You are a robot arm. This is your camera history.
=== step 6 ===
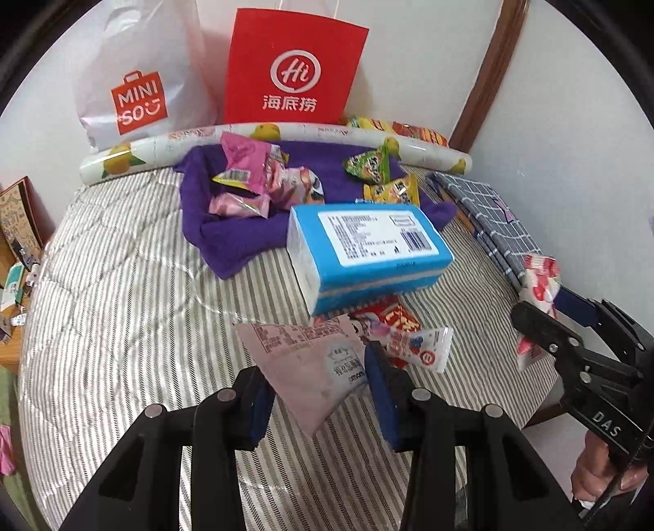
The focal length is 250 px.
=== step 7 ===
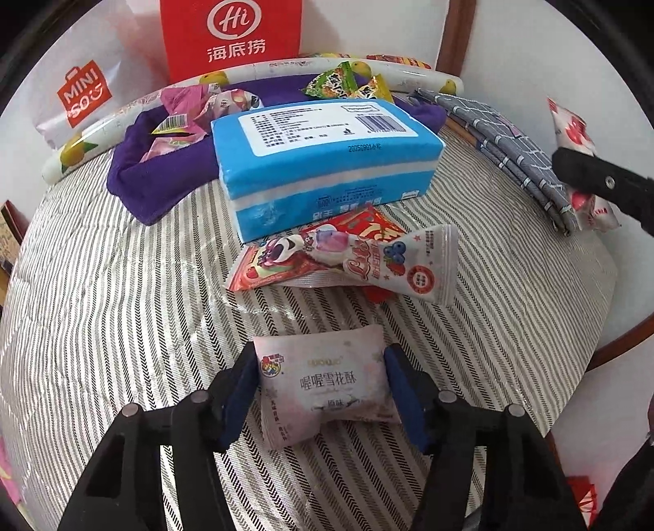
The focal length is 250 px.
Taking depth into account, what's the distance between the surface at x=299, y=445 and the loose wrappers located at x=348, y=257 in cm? 9.4 cm
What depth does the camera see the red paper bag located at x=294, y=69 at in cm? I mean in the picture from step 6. 30.0 cm
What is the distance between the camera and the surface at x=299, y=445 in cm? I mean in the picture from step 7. 10.2 cm
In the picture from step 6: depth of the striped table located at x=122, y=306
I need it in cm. 18.4 cm
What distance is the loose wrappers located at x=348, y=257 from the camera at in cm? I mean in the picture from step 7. 12.0 cm
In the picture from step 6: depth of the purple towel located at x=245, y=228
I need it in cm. 22.7 cm
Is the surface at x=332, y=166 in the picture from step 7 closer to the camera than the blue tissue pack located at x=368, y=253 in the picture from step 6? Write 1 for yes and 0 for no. 1
